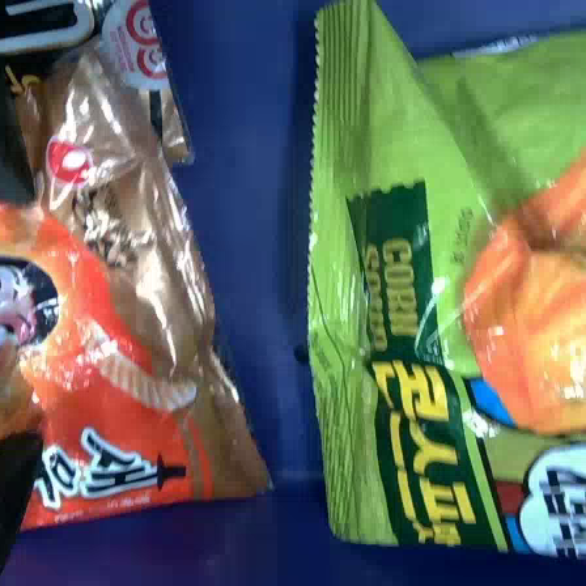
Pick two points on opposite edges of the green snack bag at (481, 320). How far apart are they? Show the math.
Actual span ≈ 14.1 cm
Edge pixels: (481, 49), (481, 546)
Span in the image = 546 − 49 = 497 px
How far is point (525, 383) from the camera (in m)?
0.122
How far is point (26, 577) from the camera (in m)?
0.186
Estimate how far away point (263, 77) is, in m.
0.161
